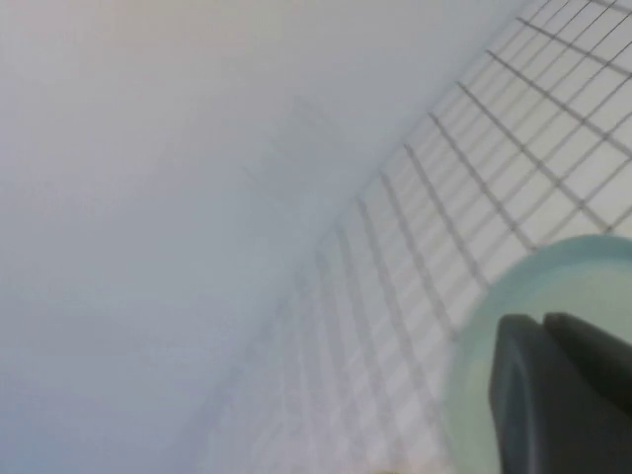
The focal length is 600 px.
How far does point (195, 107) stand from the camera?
750mm

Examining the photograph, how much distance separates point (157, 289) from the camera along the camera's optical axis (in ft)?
2.797

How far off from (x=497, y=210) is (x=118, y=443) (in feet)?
2.339

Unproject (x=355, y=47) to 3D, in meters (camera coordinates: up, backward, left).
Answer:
(0.250, -0.745, -0.050)

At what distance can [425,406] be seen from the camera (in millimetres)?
511

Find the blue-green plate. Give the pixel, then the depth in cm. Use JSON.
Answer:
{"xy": [553, 276], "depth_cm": 43.1}

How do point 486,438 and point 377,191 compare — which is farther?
point 377,191

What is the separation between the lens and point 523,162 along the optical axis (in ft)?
1.848

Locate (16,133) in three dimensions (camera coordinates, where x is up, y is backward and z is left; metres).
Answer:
(0.143, -0.743, 0.366)

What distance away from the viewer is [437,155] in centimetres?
74.0

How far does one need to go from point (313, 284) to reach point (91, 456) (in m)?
0.459

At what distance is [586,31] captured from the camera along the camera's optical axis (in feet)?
1.980

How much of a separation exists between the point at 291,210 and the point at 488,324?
1.348 feet

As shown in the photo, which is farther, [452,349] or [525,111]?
[525,111]

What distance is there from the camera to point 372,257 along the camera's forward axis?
2.458 ft

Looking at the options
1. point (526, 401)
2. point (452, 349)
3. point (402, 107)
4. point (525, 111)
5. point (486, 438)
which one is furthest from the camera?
point (402, 107)

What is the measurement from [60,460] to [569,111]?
885 millimetres

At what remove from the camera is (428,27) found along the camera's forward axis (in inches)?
29.21
